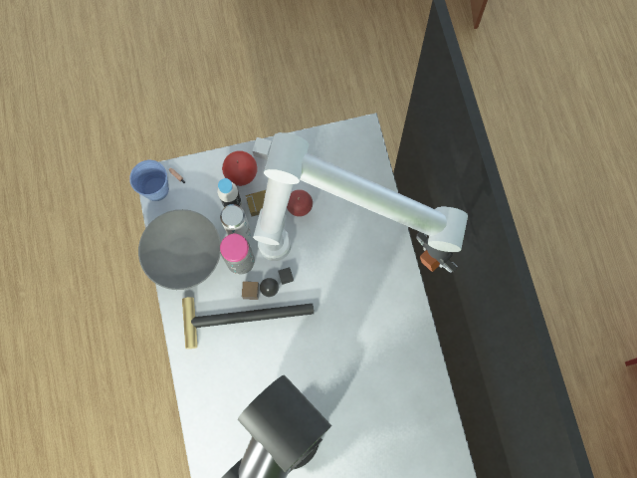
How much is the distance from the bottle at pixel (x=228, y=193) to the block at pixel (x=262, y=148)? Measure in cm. 17 centimeters.
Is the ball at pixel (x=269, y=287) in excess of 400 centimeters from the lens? No.
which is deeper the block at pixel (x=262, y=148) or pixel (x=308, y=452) The block at pixel (x=262, y=148).
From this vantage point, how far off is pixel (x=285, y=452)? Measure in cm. 114 centimeters.
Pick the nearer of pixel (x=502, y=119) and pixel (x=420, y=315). Pixel (x=420, y=315).
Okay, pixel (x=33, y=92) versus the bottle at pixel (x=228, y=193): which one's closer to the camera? The bottle at pixel (x=228, y=193).
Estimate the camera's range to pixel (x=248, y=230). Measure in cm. 173 centimeters.
